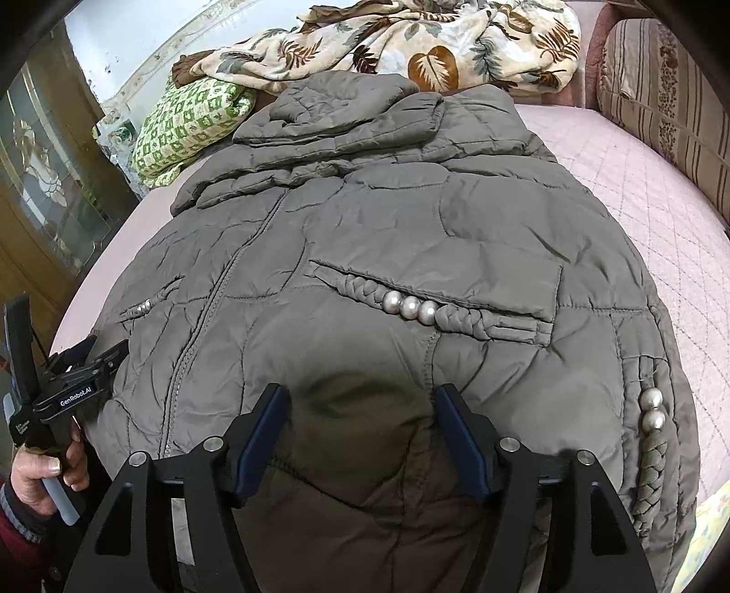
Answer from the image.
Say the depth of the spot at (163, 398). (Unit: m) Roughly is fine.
Its depth is about 0.14 m.
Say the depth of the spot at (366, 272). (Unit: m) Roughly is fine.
Its depth is about 0.15 m.
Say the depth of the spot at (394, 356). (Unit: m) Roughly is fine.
Its depth is about 0.12 m.
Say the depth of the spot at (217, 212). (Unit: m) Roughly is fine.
Its depth is about 0.28 m.
